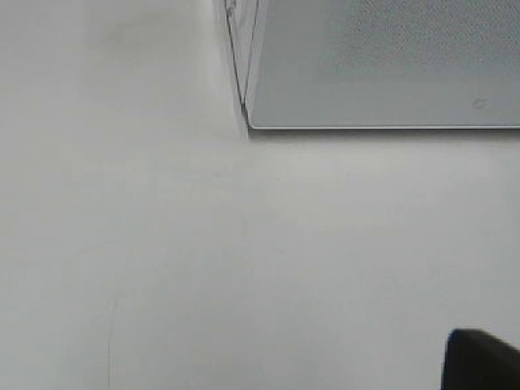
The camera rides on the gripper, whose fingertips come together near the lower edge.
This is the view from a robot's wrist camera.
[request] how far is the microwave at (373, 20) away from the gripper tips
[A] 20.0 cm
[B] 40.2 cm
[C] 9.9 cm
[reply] B
